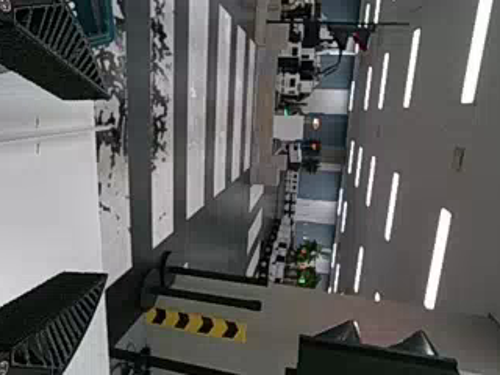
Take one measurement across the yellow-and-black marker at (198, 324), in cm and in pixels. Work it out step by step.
True size ≈ 77.5 cm
Edge pixels: (148, 314), (246, 334)
Size in the image = sqrt((246 - 148)^2 + (334 - 314)^2) = 100 px
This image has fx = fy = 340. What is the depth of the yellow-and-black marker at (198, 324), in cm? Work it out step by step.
Depth = focal length * true size / size in the image = 340 * 77.5 / 100 = 263.5 cm
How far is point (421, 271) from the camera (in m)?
4.379
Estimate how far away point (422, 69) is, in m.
5.119
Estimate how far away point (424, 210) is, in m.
4.511
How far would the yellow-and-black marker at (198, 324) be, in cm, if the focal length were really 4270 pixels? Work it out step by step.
Depth = focal length * true size / size in the image = 4270 * 77.5 / 100 = 3309.2 cm
